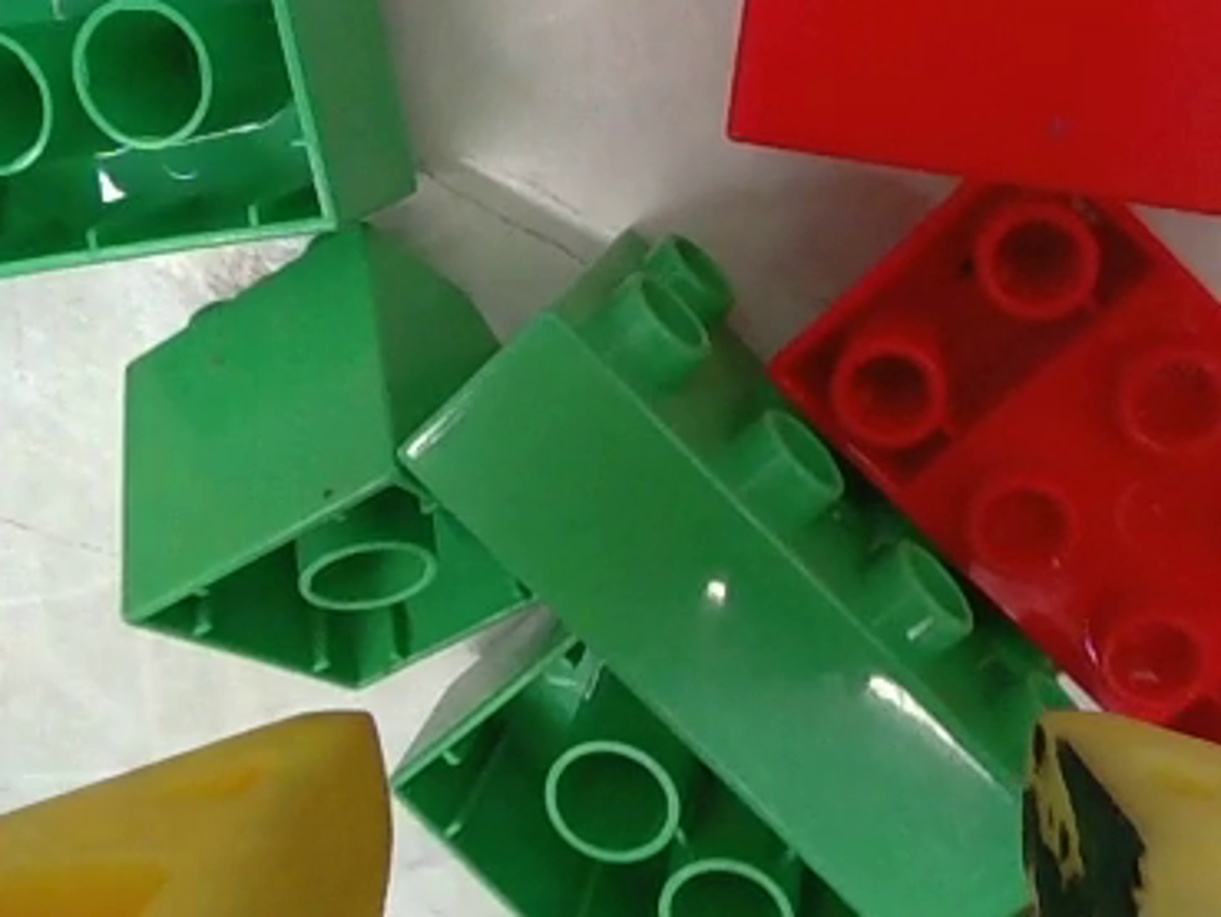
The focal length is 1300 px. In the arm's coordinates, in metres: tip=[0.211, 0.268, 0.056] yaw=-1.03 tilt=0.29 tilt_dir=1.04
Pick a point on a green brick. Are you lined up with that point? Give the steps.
Green brick: pixel (716, 567)
Spot straight below the gripper: (727, 682)
Gap right in the picture ≈ -0.001 m
Gap up in the picture ≈ 0.011 m
Picture right, in the arm's axes = (cos(yaw), sin(yaw)) = (cos(-1.03), sin(-1.03)) = (0.515, -0.857)
Picture up, in the arm's axes = (-sin(yaw), cos(yaw)) = (0.857, 0.515)
Move = gap right · picture right + gap up · picture up = -0.001 · (0.515, -0.857) + 0.011 · (0.857, 0.515) = (0.009, 0.007) m
Target = tip + move = (0.211, 0.268) + (0.009, 0.007) = (0.220, 0.275) m
Length of the move = √(0.009² + 0.007²) = 0.011 m
Lined up (within 0.02 m)? 0.011 < 0.02, so yes
